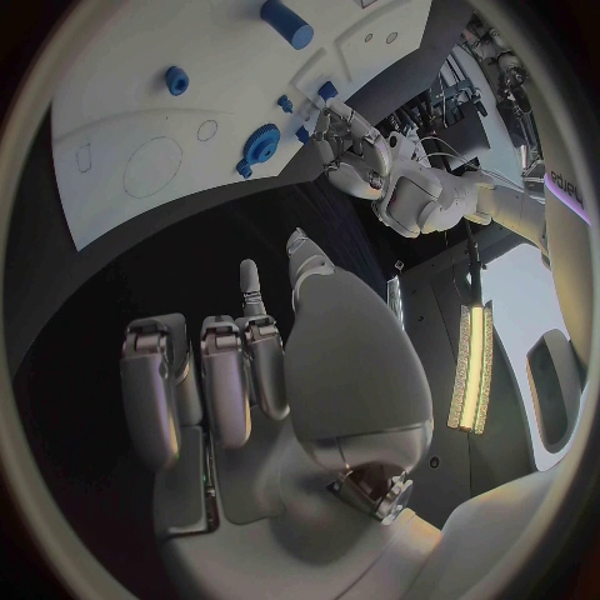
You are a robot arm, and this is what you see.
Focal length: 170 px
| sensor-to-spot at column 194, row 175 distance | 0.17 m |
| the spot at column 148, row 224 distance from the spot at column 239, row 179 | 0.16 m |
| the spot at column 200, row 154 depth | 0.15 m |
| viewer distance to the spot at column 218, row 121 | 0.13 m |
| the spot at column 243, row 134 camera range | 0.17 m |
| the spot at column 309, row 111 camera range | 0.21 m |
